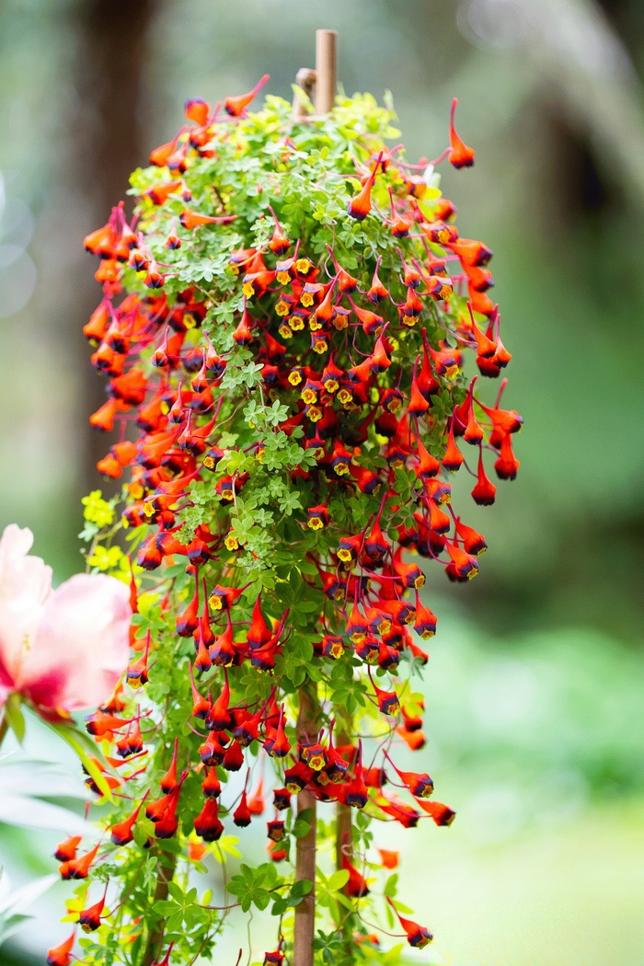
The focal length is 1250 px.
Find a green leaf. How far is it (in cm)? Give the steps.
Pixel: (83, 754)
Edges: (59, 722), (113, 800)
Apparent size = sqrt((113 - 59)**2 + (800 - 722)**2) = 95 px
Actual size ~ 5.3 cm
Distance = focal length * actual size / apparent size = 1250 * 5.3 / 95 = 69.7 cm
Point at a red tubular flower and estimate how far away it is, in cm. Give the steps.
Pixel: (459, 145)
Edges: (452, 101), (463, 167)
Apparent size = sqrt((463 - 452)**2 + (167 - 101)**2) = 67 px
Actual size ~ 4.3 cm
Distance = focal length * actual size / apparent size = 1250 * 4.3 / 67 = 80.2 cm
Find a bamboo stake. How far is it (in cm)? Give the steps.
Pixel: (326, 70)
Edges: (325, 113), (327, 30)
Apparent size = sqrt((327 - 325)**2 + (113 - 30)**2) = 83 px
Actual size ~ 5.8 cm
Distance = focal length * actual size / apparent size = 1250 * 5.8 / 83 = 87.3 cm
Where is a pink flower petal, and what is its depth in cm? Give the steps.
Pixel: (79, 643)
Edges: (51, 707), (109, 577)
Apparent size = sqrt((109 - 51)**2 + (707 - 577)**2) = 142 px
Actual size ~ 7.9 cm
Distance = focal length * actual size / apparent size = 1250 * 7.9 / 142 = 69.5 cm
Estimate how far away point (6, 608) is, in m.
0.69
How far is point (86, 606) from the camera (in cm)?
69.8
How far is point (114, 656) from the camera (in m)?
0.70
